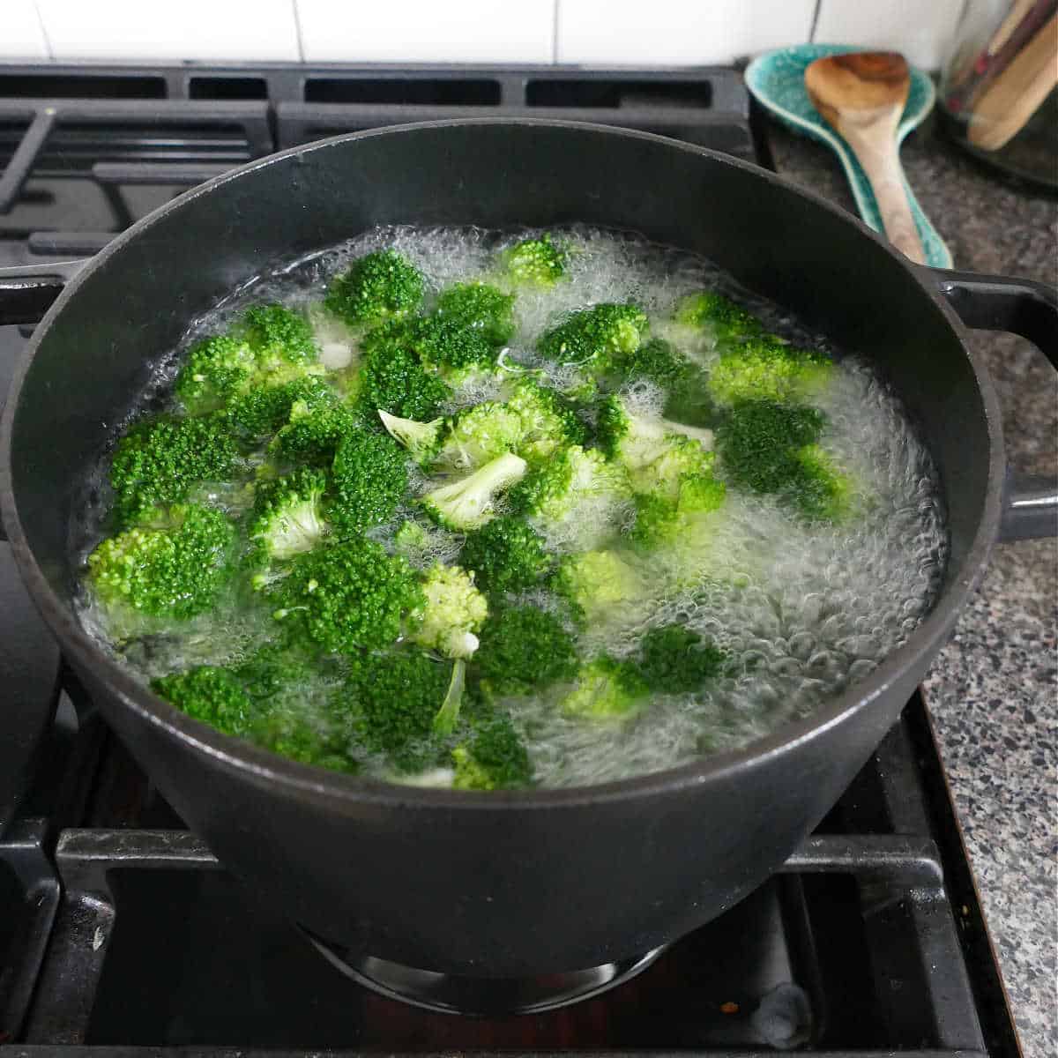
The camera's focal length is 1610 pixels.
camera-to-light green broccoli floret near (163, 564) distance - 48.5 cm
depth at the wooden spoon near (869, 128) - 69.7 cm
true distance the wooden spoon near (869, 128) to point (284, 130) - 25.3 cm
the teal spoon rest-the burner near (483, 987) closer to camera - the burner
depth to point (284, 130) - 69.0 cm
farther of point (879, 419) and point (213, 45) - point (213, 45)
